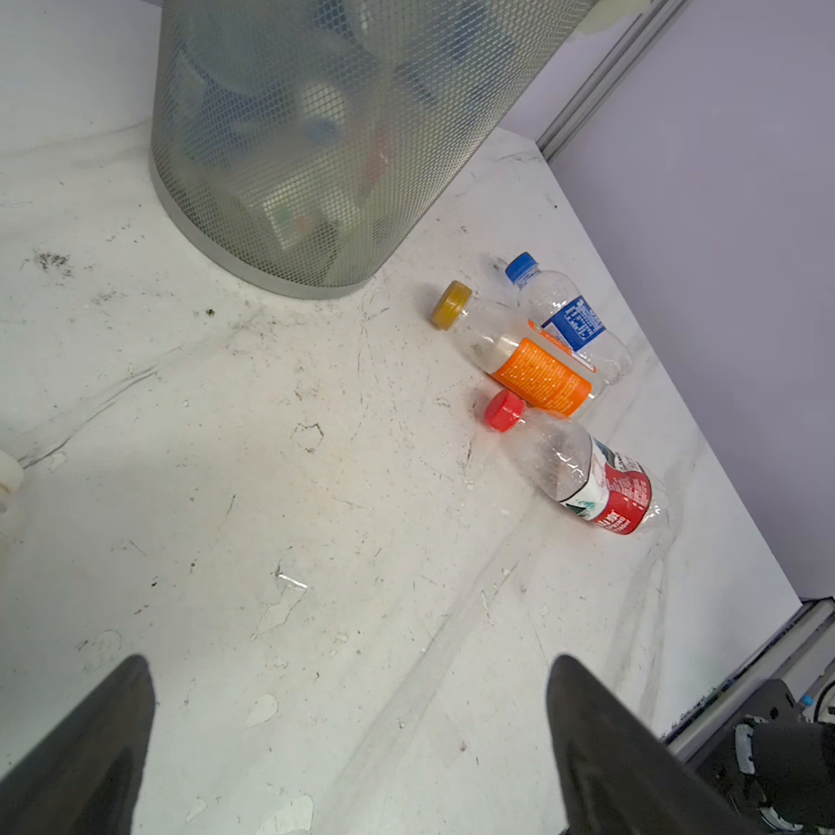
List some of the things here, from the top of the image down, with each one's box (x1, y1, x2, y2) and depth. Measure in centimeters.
1. clear plastic bottle: [505, 253, 633, 385]; 50.0 cm
2. clear plastic bottle: [431, 280, 604, 418]; 42.5 cm
3. clear plastic bottle: [485, 390, 668, 534]; 40.2 cm

